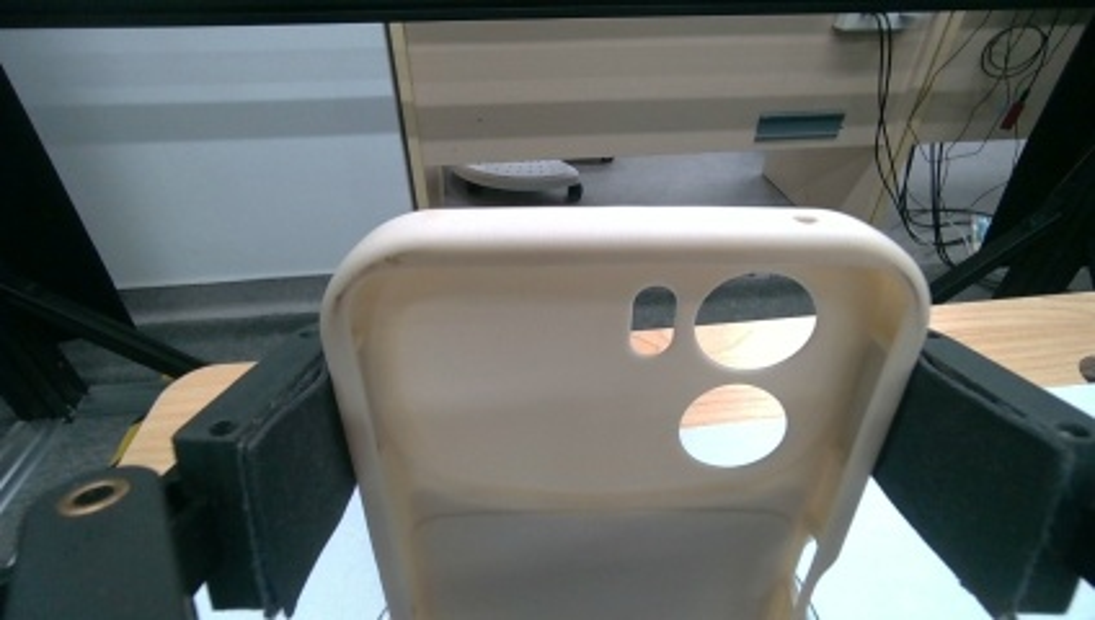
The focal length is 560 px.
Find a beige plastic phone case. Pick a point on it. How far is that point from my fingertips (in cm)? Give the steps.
Where the fingertips would meet: pixel (600, 341), depth ~ 11.2 cm
Beige plastic phone case: pixel (548, 510), depth ~ 9.3 cm
Forward = object depth - fingertip depth = 9.3 - 11.2 = -1.9 cm
Right of the fingertips ~ -1.0 cm
Down from the fingertips ~ 2.7 cm
Total distance = sqrt(forward**2 + right**2 + down**2) = sqrt((-1.9)**2 + (-1.0)**2 + 2.7**2) = 3.4 cm
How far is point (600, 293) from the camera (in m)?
0.074
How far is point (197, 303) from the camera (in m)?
1.358
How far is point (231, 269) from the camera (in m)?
1.327
